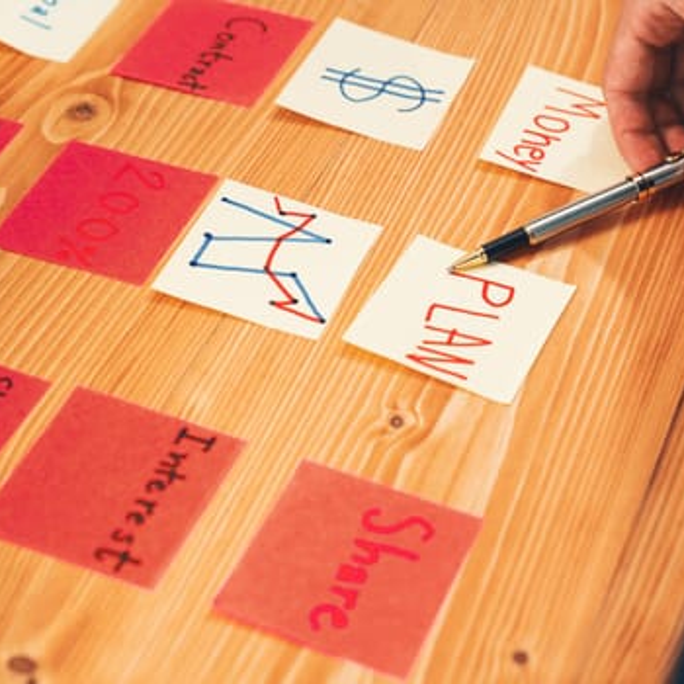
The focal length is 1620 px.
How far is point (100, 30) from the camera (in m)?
0.813
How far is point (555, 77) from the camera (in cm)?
78.7
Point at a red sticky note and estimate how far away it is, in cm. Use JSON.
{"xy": [104, 212], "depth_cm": 72.6}
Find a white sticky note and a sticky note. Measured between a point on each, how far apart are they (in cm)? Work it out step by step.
White sticky note: at (460, 319), depth ≈ 68.5 cm
Sticky note: at (268, 258), depth ≈ 70.7 cm
Gap across the image ≈ 8.8 cm
Depth gap = 70.7 − 68.5 = 2.2 cm
Total distance = √(gap across the image² + depth gap²) = √(8.8² + 2.2²) = 9.1 cm
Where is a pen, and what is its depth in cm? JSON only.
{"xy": [577, 212], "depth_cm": 71.3}
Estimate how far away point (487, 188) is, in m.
0.737
